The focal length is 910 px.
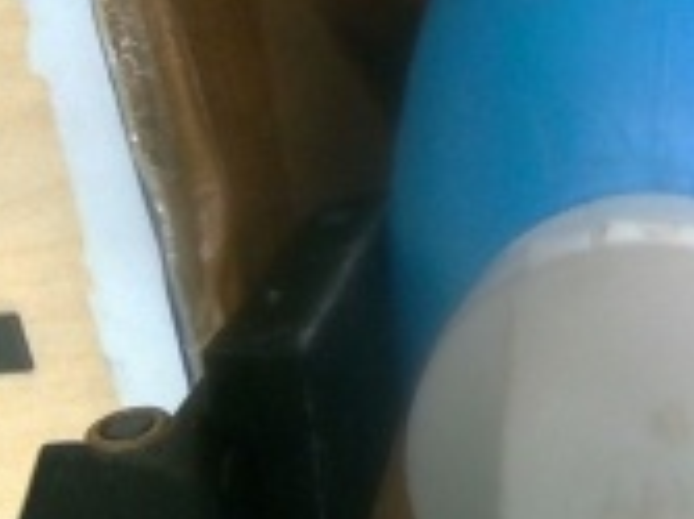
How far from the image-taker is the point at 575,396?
60 millimetres

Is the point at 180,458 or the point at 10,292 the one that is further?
the point at 10,292

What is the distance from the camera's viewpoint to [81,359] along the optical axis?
1.074ft

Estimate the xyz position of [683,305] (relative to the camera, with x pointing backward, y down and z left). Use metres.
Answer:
(-0.059, 0.003, -0.023)

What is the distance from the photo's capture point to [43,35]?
27.8cm

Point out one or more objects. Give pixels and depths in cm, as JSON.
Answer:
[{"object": "white cap", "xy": [650, 417], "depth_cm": 5.8}, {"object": "blue bottle", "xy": [671, 85], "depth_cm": 7.1}]

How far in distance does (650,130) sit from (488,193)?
1.5cm

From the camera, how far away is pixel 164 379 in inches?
12.10

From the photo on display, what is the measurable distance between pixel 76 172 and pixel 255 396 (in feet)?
0.761

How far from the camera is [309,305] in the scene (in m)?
0.077

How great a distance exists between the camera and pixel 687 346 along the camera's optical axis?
58 mm

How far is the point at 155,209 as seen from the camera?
93 mm

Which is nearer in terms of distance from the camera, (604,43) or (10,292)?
(604,43)

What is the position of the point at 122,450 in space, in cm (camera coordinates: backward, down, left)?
(-7.2, 1.4, 1.6)

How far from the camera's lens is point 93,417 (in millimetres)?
332

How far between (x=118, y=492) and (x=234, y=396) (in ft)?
0.036

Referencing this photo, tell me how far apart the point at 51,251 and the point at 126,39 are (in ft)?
0.789

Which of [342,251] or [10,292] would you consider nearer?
[342,251]
